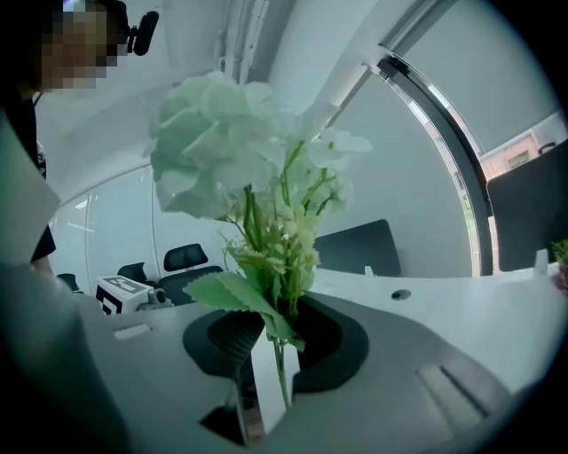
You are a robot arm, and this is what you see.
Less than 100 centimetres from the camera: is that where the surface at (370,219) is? yes
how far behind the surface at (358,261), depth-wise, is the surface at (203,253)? 30.1 centimetres
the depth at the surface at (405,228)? 48.2 centimetres
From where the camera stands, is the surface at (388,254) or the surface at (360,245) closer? the surface at (388,254)
